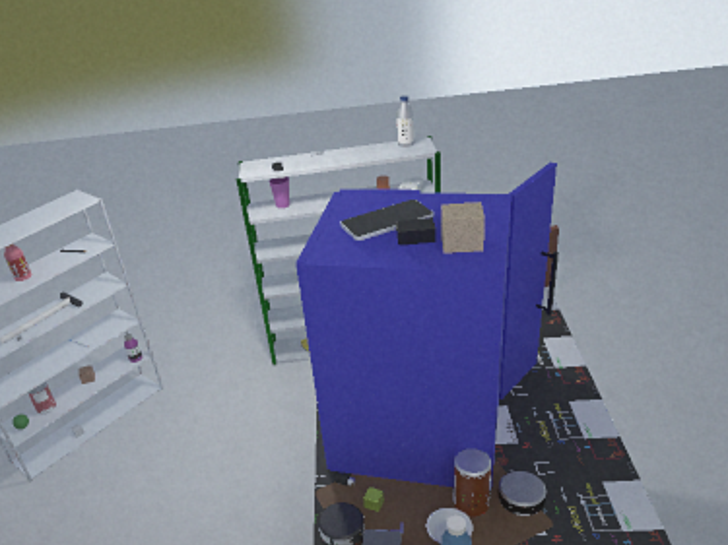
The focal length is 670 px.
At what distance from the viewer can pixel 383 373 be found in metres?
1.20

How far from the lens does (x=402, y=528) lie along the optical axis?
4.057 ft

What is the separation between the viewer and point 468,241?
1.09 meters

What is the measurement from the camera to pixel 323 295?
1.13 metres

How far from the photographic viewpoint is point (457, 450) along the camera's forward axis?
4.139 ft

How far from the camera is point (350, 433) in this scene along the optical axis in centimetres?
129.8

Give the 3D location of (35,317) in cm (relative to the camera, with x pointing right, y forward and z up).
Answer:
(-115.8, 228.2, -15.6)

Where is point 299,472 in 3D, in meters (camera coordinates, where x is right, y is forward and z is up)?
(-0.227, 2.330, -0.708)

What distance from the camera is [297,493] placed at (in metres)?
2.25

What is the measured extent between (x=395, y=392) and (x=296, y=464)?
1.27m

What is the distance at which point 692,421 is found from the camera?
2430mm

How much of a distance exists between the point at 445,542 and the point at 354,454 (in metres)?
0.30

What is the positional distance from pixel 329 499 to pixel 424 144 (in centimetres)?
153.0

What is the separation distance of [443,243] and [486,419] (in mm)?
341
